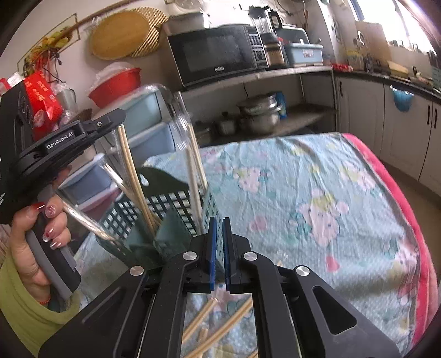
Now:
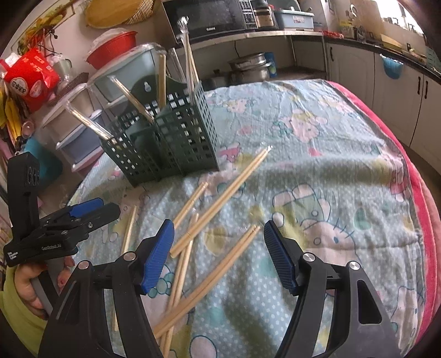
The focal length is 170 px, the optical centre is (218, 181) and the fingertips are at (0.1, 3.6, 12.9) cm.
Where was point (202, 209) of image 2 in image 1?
[212, 325]
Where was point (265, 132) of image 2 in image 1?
[280, 228]
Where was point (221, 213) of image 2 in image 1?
[230, 333]
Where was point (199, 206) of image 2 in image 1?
[208, 320]
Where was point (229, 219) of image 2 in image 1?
[238, 339]
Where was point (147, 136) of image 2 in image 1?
[148, 249]
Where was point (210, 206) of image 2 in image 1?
[220, 326]
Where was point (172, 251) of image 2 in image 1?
out of view
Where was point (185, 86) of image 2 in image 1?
[188, 188]
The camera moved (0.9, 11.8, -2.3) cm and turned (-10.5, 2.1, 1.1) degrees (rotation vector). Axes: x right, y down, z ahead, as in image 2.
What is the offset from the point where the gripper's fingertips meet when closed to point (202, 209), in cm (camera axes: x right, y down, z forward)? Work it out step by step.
In image 1: (212, 325)
Lens distortion: too large to triangulate
Estimated depth ≈ 21.1 cm
Right of the camera = (x − centre x) × depth ÷ focal length = (202 − 218) × 21.1 ÷ 170 = -2.0 cm
Down from the camera = (y − centre y) × depth ÷ focal length = (209 − 181) × 21.1 ÷ 170 = 3.5 cm
From the fingertips = (right, down, depth) − fingertips = (-2.0, 3.5, 21.1) − (0.1, 3.6, 12.9) = (-2.1, -0.1, 8.2) cm
Between the fingers? no
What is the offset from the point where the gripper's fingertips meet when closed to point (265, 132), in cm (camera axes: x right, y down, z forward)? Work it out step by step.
In image 1: (280, 228)
Lens distortion: too large to triangulate
Estimated depth ≈ 29.0 cm
Right of the camera ≈ 8.3 cm
Down from the camera ≈ -8.9 cm
From the fingertips = (right, down, depth) − fingertips = (8.3, -8.9, 29.0) − (0.1, 3.6, 12.9) = (8.2, -12.5, 16.1) cm
Between the fingers? no
